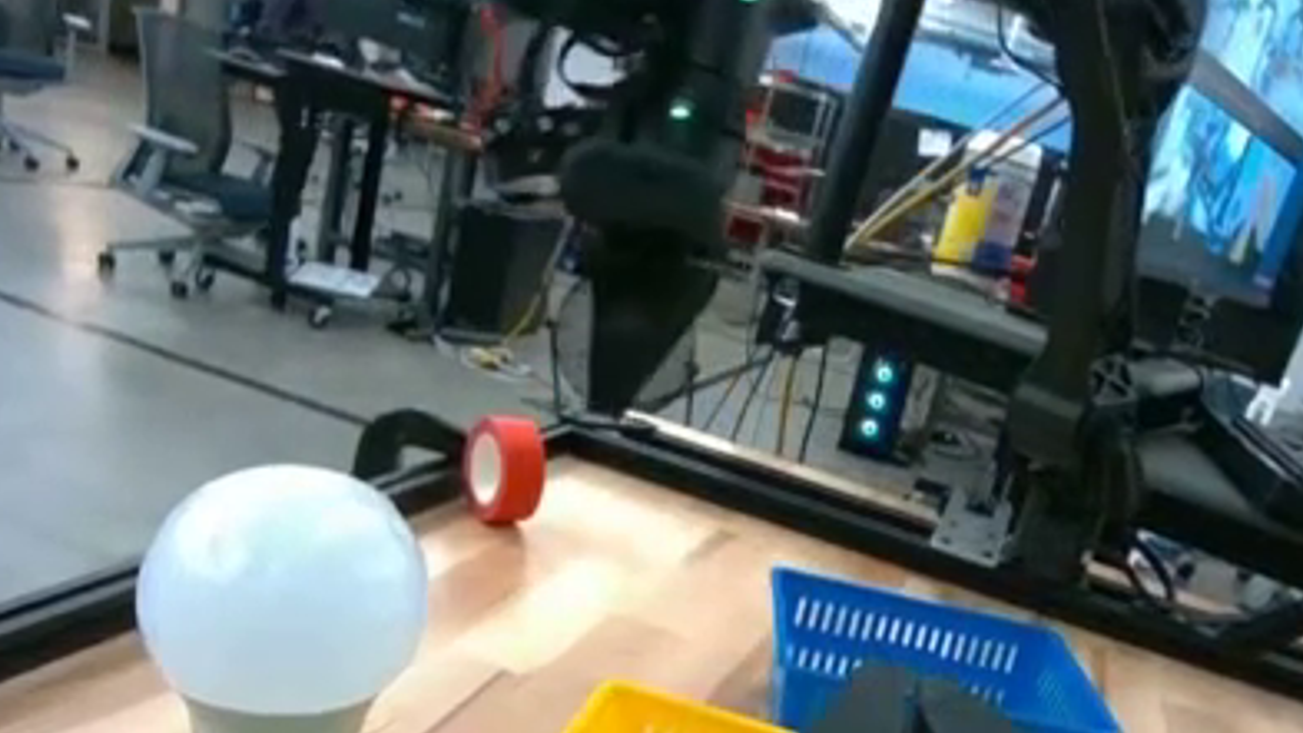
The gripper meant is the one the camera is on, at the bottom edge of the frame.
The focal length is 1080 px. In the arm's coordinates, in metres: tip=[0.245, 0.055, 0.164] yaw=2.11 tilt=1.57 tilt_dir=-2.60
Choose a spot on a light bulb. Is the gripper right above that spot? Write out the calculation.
Light bulb: at (280, 582)
Spot straight below the gripper: below the image
Offset right in the image: about -0.103 m
Offset up in the image: about 0.097 m
Image right, in the arm's axes = (cos(yaw), sin(yaw)) = (cos(2.11), sin(2.11)) = (-0.513, 0.858)
Image up, in the arm's axes = (-sin(yaw), cos(yaw)) = (-0.858, -0.513)
Move = offset right * image right + offset up * image up = -0.103 * (-0.513, 0.858) + 0.097 * (-0.858, -0.513) = (-0.030, -0.138) m
New position = tip + move = (0.245, 0.055) + (-0.030, -0.138) = (0.215, -0.083) m
Distance to move = sqrt((-0.030)^2 + (-0.138)^2) = 0.141 m
Lined up (within 0.02 m)? 0.141 >= 0.02, so no
